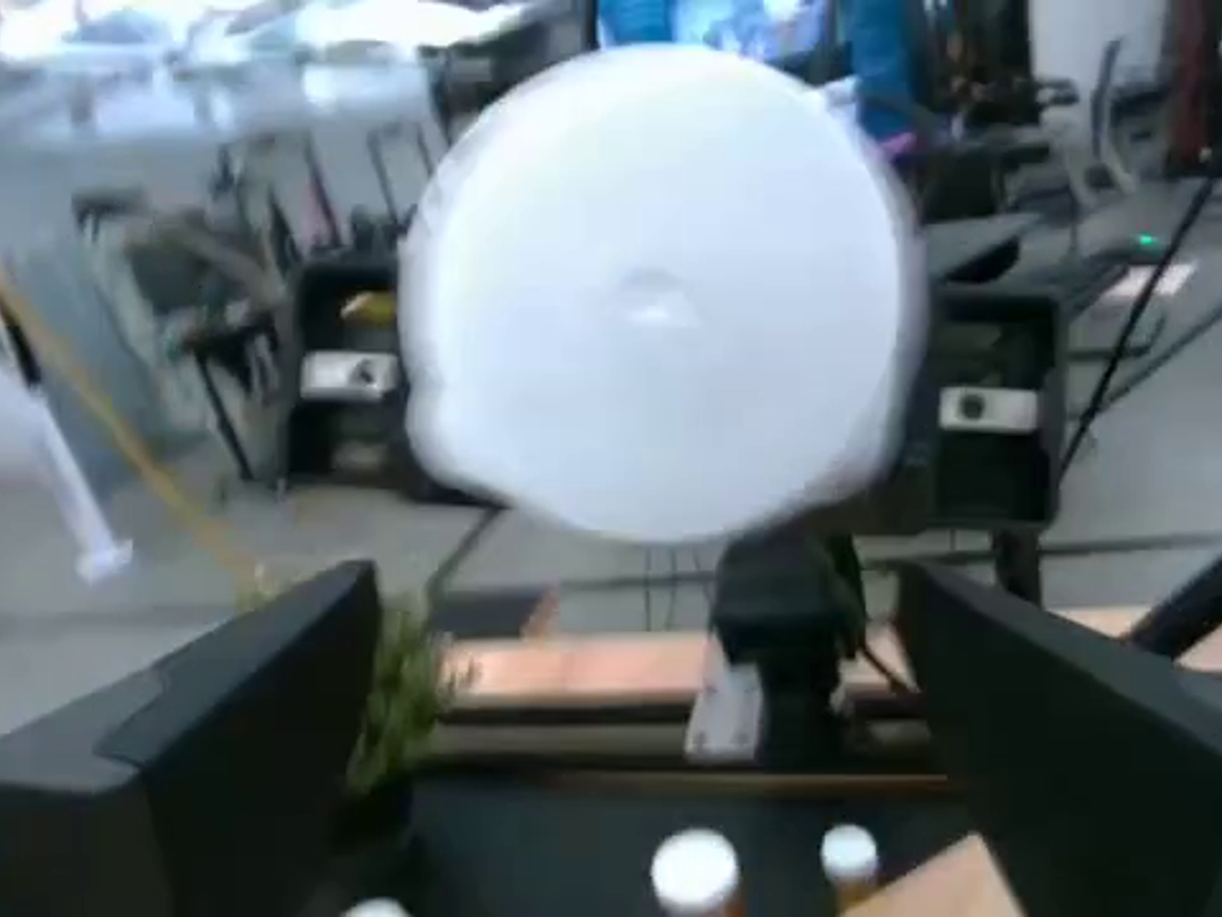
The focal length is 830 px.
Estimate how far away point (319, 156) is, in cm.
403.3
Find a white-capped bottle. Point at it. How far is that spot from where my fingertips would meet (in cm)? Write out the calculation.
Where the fingertips would meet: at (643, 610), depth ≈ 11.0 cm
White-capped bottle: at (693, 864), depth ≈ 44.0 cm
Ahead = object depth - fingertip depth = 44.0 - 11.0 = 33.0 cm
Right of the fingertips ≈ 5.8 cm
Down from the fingertips ≈ 19.4 cm
Straight-line distance = √(ahead² + right² + down²) = √(33.0² + 5.8² + 19.4²) = 38.7 cm
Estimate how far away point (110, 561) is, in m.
4.045
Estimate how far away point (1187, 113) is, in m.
3.767
